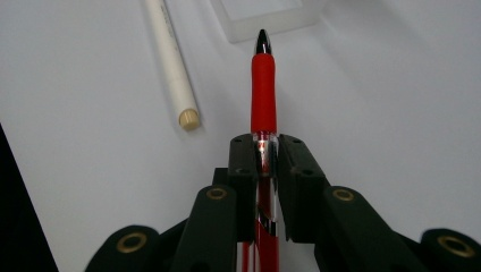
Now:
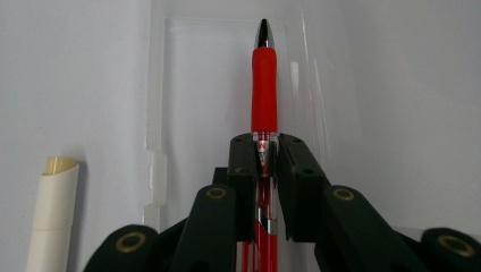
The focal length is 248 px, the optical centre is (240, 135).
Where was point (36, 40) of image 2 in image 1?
out of view
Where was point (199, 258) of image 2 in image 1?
on the gripper
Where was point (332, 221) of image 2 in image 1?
on the gripper
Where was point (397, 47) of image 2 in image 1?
out of view
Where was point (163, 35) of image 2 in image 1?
out of view
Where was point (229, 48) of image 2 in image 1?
out of view
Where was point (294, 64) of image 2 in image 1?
out of view
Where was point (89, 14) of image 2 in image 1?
out of view
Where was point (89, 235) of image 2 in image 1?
out of view
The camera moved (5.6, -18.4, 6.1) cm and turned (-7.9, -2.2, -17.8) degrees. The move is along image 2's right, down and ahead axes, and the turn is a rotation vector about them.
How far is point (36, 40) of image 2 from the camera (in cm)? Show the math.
Match in image 1: out of view, so can't triangulate
Depth by eye ~ 12.0 cm
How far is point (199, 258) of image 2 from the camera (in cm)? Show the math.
Match in image 1: it moves with the camera, so can't triangulate
Depth by eye ~ 4.7 cm
